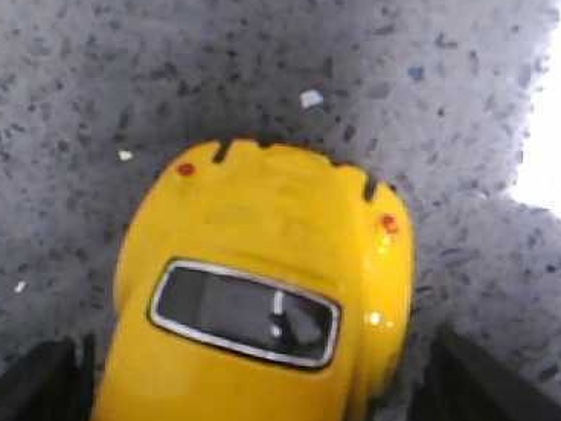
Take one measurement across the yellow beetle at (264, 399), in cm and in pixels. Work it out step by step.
Real size ≈ 4.0 cm
Edge pixels: (106, 367), (366, 420)
Apparent size = sqrt((366 - 106)^2 + (420 - 367)^2) = 265 px
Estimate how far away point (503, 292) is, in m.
0.127
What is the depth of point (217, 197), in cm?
11.0
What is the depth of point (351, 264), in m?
0.107
